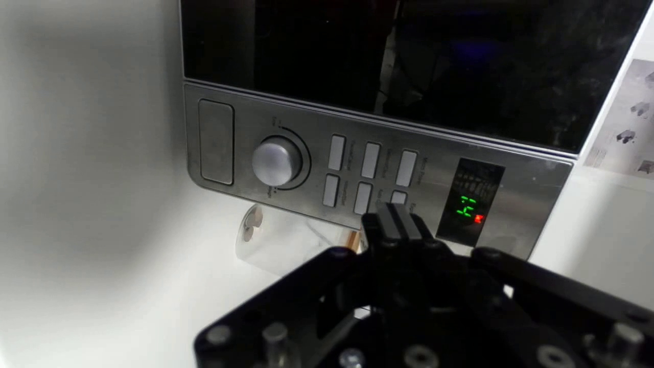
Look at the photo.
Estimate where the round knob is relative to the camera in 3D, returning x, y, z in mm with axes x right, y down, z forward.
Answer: (-33, -16, 238)
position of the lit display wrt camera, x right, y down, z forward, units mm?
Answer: (78, 11, 217)
